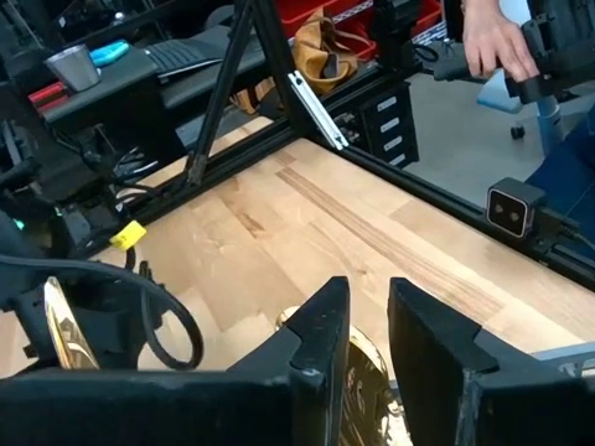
estimated 3D distance, the spot at pixel (x=123, y=214) to the spot at pixel (x=167, y=389): 68.1 cm.
nearer the camera, the spot at pixel (x=309, y=218) or the spot at pixel (x=123, y=214): The spot at pixel (x=309, y=218).
estimated depth of the spot at pixel (x=167, y=389): 3.5 cm.
range to the spot at pixel (x=505, y=218): 38.3 cm.
